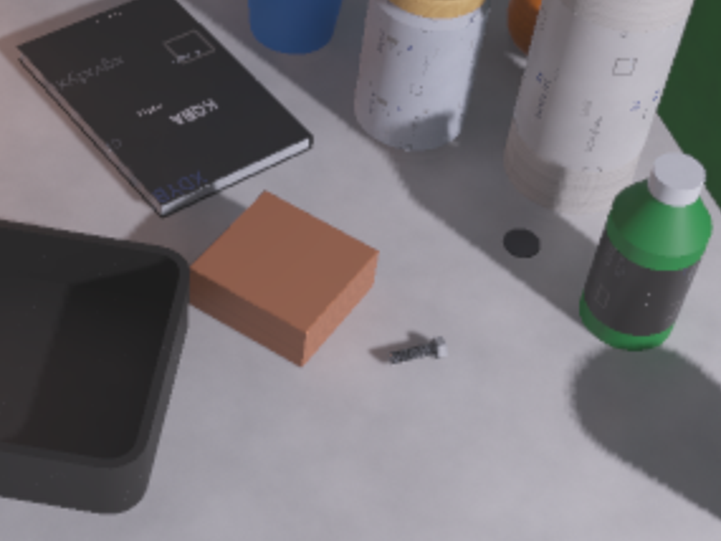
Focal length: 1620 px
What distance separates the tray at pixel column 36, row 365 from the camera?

~37.2 inches

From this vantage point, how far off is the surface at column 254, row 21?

~45.2 inches

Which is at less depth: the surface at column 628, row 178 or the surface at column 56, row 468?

The surface at column 56, row 468

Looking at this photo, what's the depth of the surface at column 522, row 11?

~44.9 inches

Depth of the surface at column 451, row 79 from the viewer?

~41.5 inches

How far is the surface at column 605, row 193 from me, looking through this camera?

~42.1 inches

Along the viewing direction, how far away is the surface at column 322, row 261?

~38.6 inches

